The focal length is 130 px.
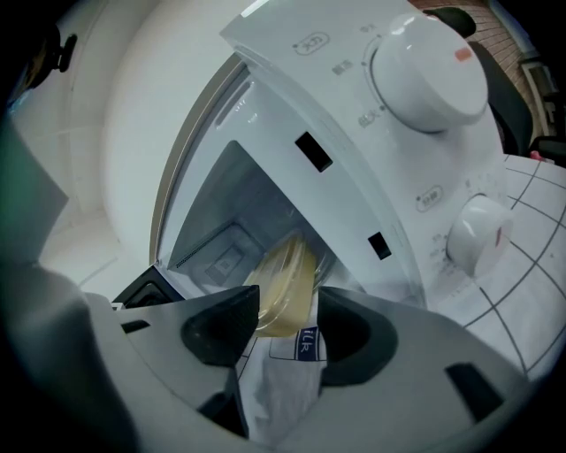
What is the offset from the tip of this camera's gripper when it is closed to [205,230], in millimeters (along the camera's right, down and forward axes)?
(-167, -38, 162)

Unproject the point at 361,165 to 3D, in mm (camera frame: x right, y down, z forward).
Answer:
(41, -31, 63)

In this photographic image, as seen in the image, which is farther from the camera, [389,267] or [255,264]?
[255,264]

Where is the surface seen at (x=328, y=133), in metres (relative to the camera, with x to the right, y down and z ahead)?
(0.023, -0.047, 0.060)

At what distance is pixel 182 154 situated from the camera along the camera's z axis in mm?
87

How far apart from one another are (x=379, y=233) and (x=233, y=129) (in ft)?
0.392

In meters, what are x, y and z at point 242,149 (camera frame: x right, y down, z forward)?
(-0.034, -0.061, 0.098)

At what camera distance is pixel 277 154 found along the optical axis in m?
0.076

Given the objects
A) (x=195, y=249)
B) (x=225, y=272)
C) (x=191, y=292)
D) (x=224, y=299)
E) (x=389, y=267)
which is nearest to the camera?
(x=224, y=299)

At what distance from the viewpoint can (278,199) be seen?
0.381 m

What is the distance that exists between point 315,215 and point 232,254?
0.358 m

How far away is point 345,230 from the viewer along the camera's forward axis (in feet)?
0.282

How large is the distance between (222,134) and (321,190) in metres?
0.077

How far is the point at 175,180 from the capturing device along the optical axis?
103 mm

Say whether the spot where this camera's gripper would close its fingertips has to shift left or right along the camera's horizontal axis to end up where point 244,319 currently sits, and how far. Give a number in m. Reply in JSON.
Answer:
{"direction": "left", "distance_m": 0.019}

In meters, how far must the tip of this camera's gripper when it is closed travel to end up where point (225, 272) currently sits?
0.282

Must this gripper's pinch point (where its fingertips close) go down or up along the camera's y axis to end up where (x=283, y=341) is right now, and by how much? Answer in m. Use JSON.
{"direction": "down", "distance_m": 0.142}

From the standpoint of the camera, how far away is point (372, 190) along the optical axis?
6.9cm

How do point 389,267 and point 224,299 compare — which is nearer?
point 224,299

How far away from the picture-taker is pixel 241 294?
7.8 cm

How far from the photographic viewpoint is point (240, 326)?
0.230 feet

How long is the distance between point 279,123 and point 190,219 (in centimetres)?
13.6

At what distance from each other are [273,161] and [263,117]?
0.092 ft

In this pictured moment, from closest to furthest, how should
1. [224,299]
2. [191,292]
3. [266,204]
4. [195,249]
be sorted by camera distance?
[224,299] → [191,292] → [195,249] → [266,204]

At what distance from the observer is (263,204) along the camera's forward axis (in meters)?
0.399

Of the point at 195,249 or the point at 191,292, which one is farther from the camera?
the point at 195,249
